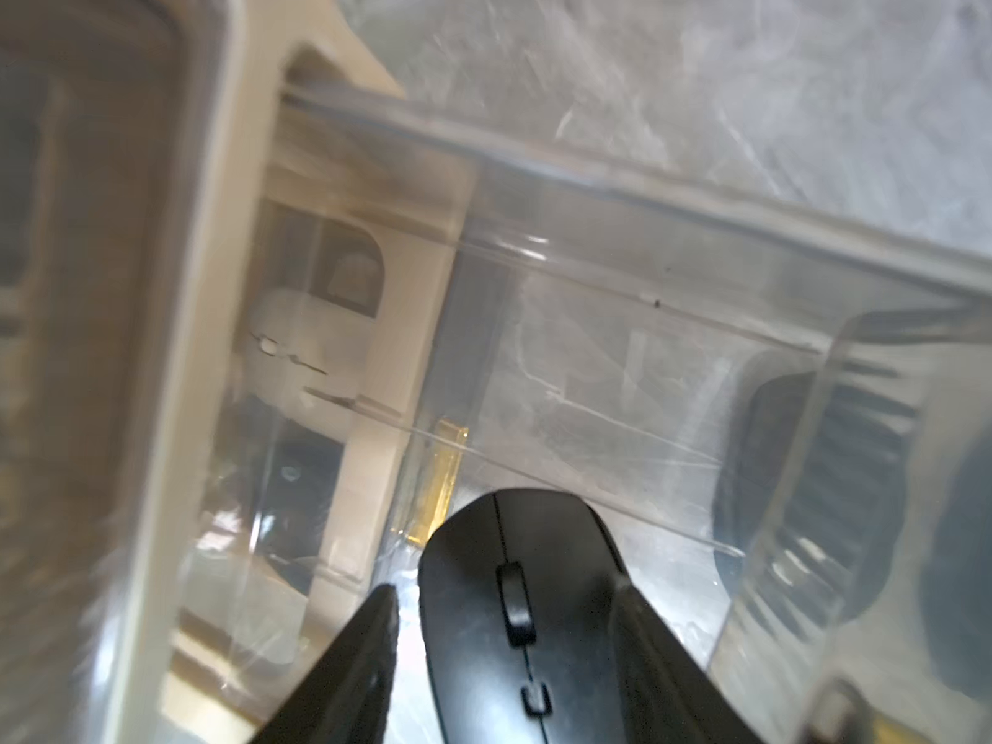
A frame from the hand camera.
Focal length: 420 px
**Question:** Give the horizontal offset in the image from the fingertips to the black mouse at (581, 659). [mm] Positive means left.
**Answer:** -19

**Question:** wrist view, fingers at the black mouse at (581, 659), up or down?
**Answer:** down

